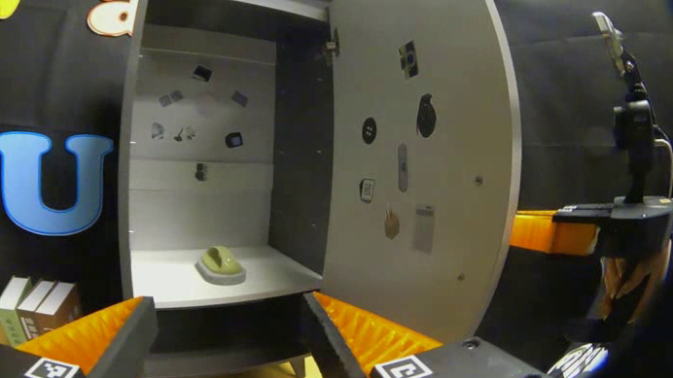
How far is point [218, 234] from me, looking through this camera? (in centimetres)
73.9
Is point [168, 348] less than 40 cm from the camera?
No.
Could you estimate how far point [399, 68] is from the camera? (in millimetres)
422
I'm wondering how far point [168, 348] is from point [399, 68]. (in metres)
0.691
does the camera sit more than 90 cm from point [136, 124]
No.
